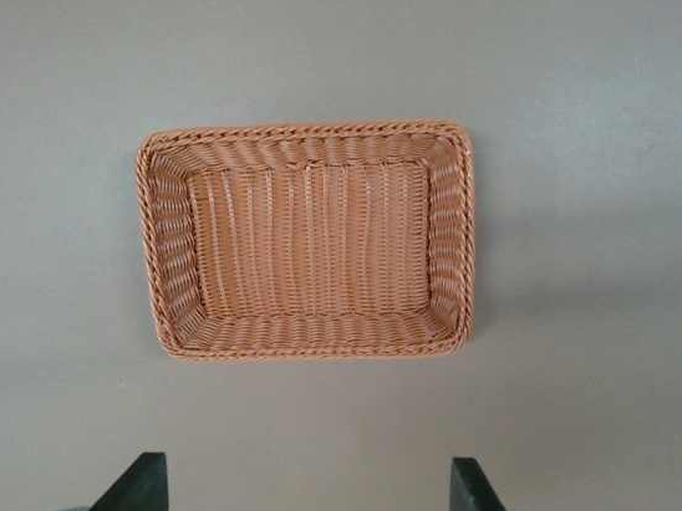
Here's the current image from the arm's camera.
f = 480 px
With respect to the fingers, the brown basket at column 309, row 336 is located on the left.
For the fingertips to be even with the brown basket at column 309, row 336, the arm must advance 0.385 metres.
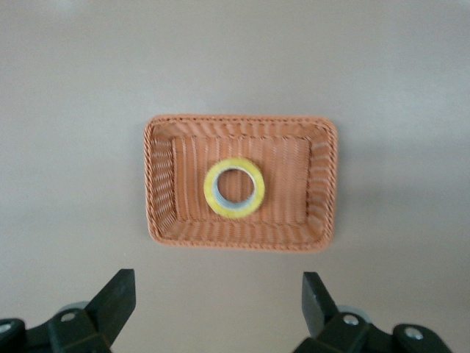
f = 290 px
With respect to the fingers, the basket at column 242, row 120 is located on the right.
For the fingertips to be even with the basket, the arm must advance 0.351 metres.
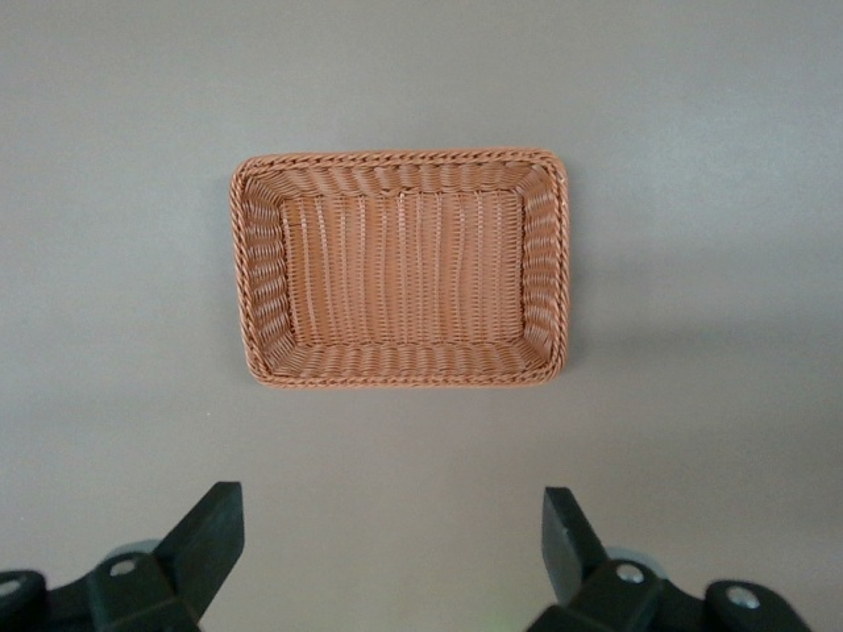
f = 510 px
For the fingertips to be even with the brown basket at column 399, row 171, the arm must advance 0.388 metres.
